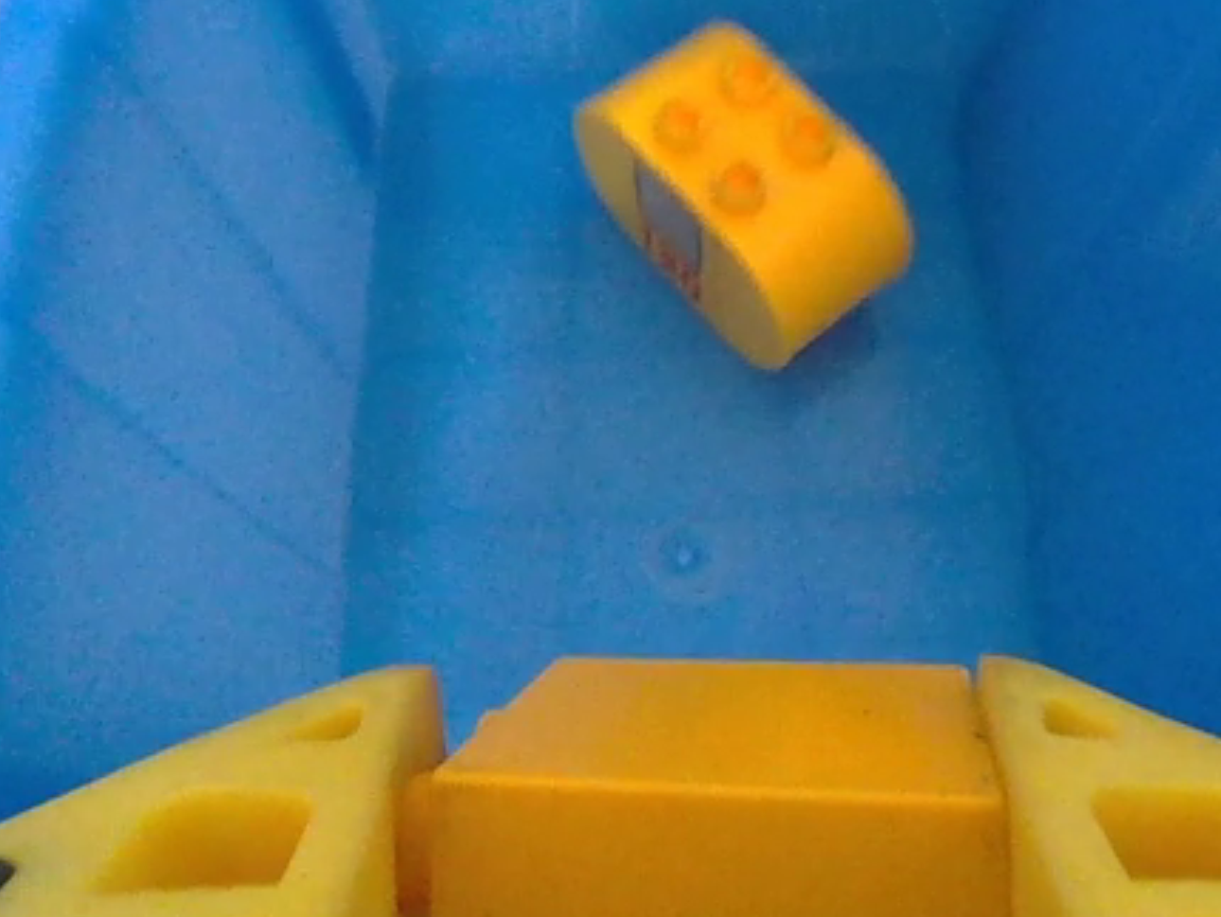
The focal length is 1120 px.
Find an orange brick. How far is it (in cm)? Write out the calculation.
Position in the image: (705, 838)
Edges: (424, 826), (1006, 826)
Span in the image = 1006 − 424 = 582 px
Real span ≈ 3.7 cm
Depth = focal length × real span / span in the image = 1120 × 3.7 / 582 = 7.1 cm
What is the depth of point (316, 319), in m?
0.19
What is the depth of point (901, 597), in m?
0.20
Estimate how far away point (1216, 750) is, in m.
0.07
